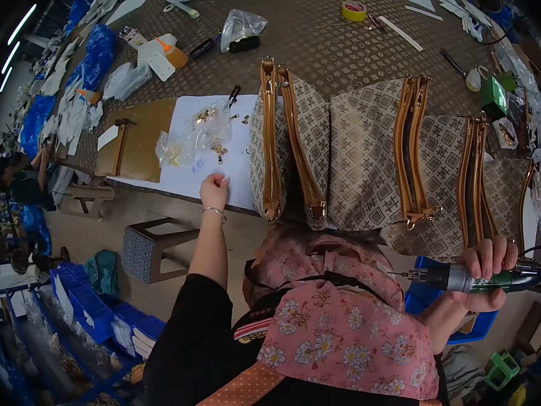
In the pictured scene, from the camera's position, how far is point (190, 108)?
60.3 cm

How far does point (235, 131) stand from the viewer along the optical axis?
57.3 centimetres

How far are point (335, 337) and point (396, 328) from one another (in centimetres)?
8.1

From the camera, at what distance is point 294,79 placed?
35.4 centimetres

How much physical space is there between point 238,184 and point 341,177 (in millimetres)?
281

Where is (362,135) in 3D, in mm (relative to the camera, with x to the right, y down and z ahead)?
(210, -155, 424)

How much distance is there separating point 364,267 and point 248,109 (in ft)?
1.713

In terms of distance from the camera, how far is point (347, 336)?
0.168 meters

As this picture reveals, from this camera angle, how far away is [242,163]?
1.869 feet

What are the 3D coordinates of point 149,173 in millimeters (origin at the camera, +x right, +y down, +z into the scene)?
(-418, -106, 629)

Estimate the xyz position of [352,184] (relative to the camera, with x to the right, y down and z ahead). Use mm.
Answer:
(182, -40, 434)

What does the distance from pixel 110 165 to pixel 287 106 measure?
0.753 meters

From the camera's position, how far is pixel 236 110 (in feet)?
1.910

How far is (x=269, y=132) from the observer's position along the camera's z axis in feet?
1.230

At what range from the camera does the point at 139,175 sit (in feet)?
2.115

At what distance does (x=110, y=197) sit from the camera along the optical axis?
159.2 cm
